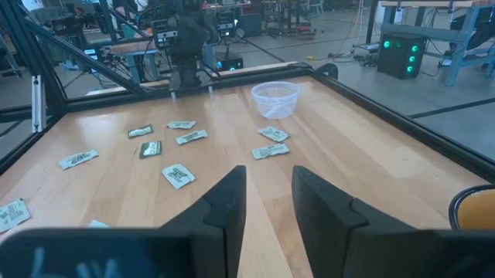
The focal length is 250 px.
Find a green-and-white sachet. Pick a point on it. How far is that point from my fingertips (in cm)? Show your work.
Where the fingertips would meet: at (271, 180), depth ~ 10.9 cm
Green-and-white sachet: at (279, 149), depth ~ 43.4 cm
Forward = object depth - fingertip depth = 43.4 - 10.9 = 32.5 cm
Right of the fingertips ~ 4.5 cm
Down from the fingertips ~ 0.1 cm
Straight-line distance = sqrt(forward**2 + right**2 + down**2) = sqrt(32.5**2 + 4.5**2 + 0.1**2) = 32.8 cm
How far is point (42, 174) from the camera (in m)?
0.433
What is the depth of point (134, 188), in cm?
37.6
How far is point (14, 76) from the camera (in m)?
4.392
